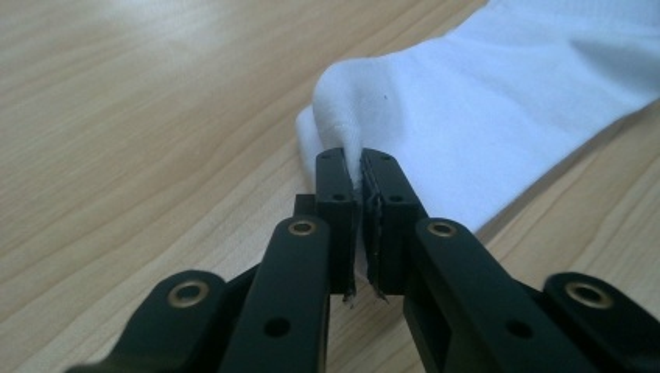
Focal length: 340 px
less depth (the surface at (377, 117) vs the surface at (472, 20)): The surface at (377, 117).
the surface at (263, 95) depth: 17 cm.
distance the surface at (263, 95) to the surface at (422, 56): 9 cm.
